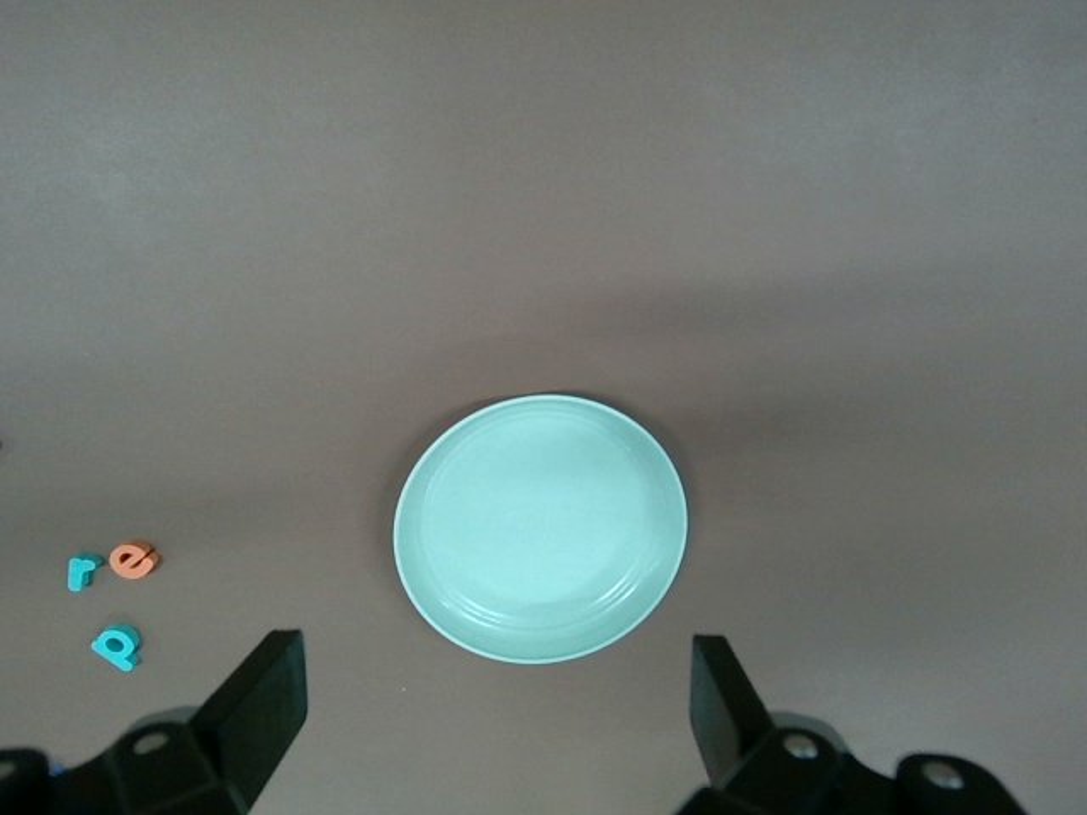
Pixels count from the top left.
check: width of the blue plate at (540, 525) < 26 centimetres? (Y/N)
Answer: Y.
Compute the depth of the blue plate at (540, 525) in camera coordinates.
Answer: About 46.3 centimetres.
